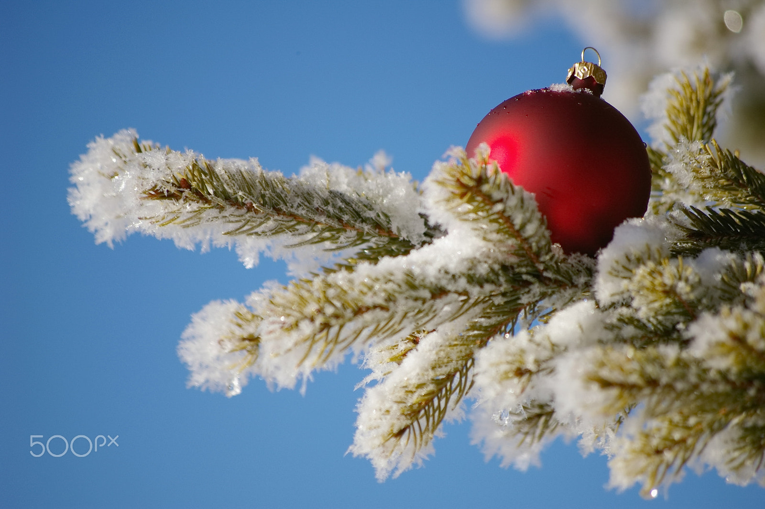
the spruce branch at <241, 201> end-to-end length: 11.5 cm
the gold ornament cap at <587, 74> physical width: 1.4 cm
required jaw opening for the glossy red ornament at <571, 159>: 5.0 cm
the glossy red ornament at <571, 159> or the gold ornament cap at <587, 74> nearer camera: the glossy red ornament
measured depth of the spruce branch at <241, 201>: 22.4 cm
